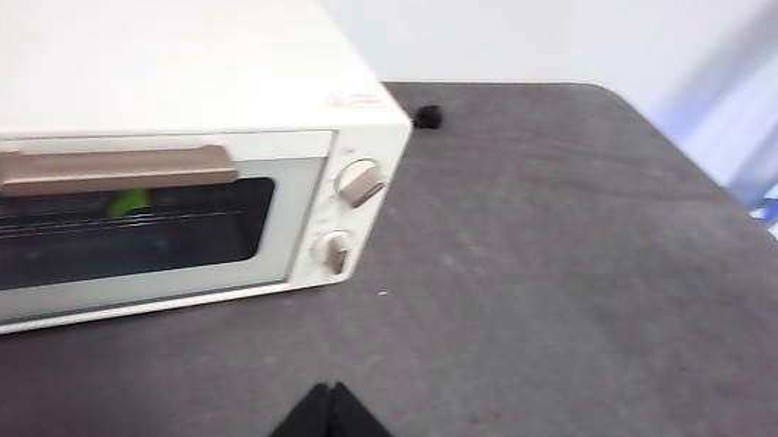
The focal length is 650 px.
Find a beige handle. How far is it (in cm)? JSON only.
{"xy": [25, 173], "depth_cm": 35.5}
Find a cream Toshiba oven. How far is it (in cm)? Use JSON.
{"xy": [95, 143], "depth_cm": 37.8}
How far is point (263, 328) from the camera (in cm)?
57.7
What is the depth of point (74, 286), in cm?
47.3
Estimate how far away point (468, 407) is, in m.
0.58
